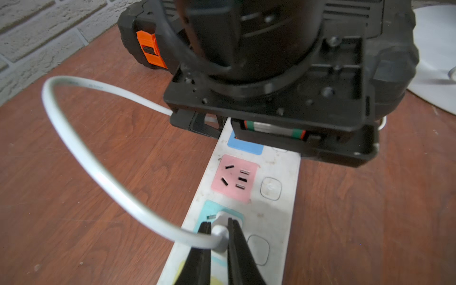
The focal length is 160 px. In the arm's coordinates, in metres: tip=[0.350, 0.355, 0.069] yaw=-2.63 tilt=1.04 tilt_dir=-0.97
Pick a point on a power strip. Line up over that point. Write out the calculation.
Power strip: pixel (263, 213)
Going straight down, the gripper lands at: (223, 232)
Offset right in the image ≈ 0.028 m
Offset up in the image ≈ 0.014 m
Image right, in the arm's axes = (cos(yaw), sin(yaw)) = (cos(-2.63), sin(-2.63)) = (-0.872, -0.490)
Image up, in the arm's axes = (-sin(yaw), cos(yaw)) = (0.490, -0.872)
Move = offset right × image right + offset up × image up = 0.028 × (-0.872, -0.490) + 0.014 × (0.490, -0.872) = (-0.018, -0.026) m
New position = tip + move = (0.350, 0.355) + (-0.018, -0.026) = (0.332, 0.329) m
Distance to move = √((-0.018)² + (-0.026)²) = 0.032 m
Lined up to begin with (within 0.02 m)? 0.032 ≥ 0.02, so no
